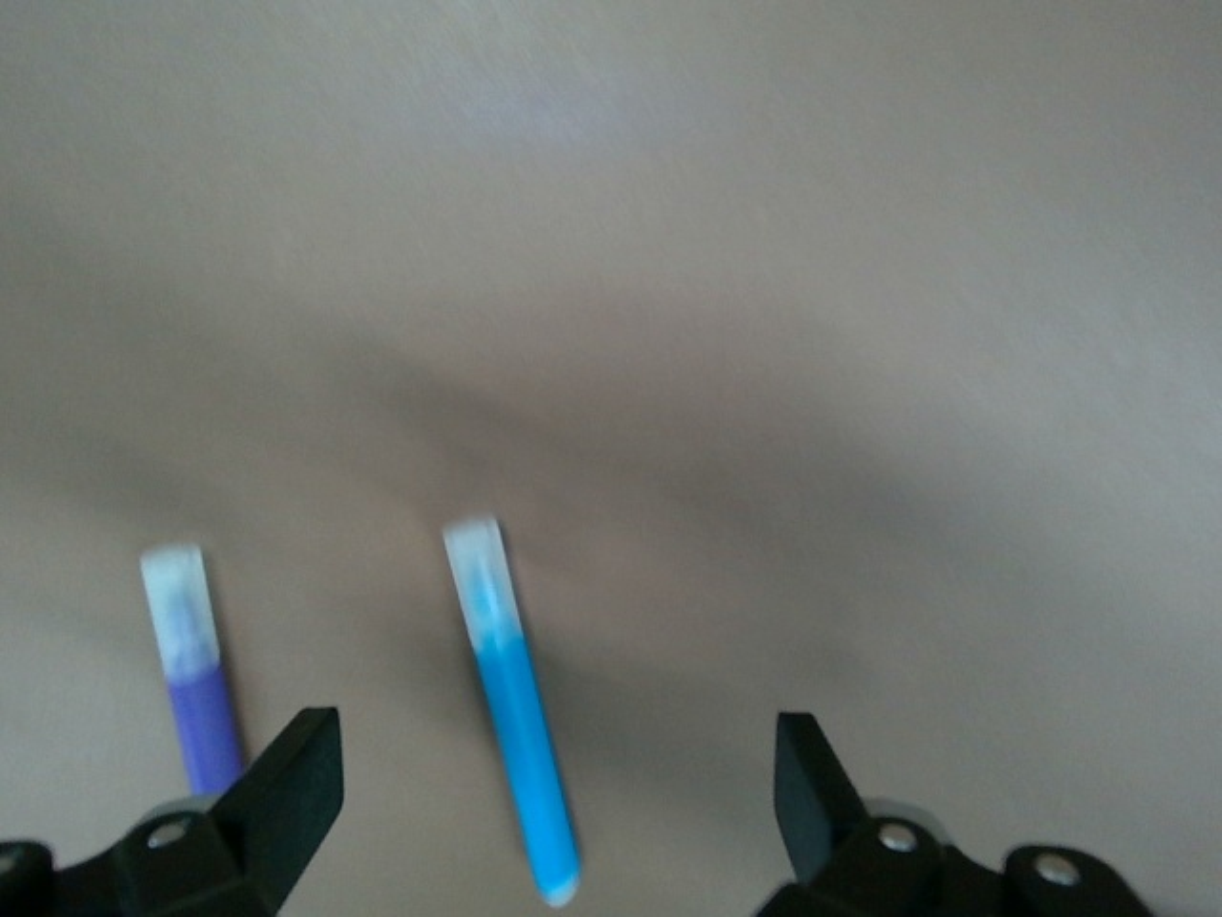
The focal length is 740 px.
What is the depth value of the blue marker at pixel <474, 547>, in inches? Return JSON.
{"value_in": 8.2}

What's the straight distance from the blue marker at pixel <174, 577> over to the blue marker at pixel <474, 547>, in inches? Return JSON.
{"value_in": 3.4}

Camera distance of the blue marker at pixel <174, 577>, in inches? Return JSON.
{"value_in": 8.2}

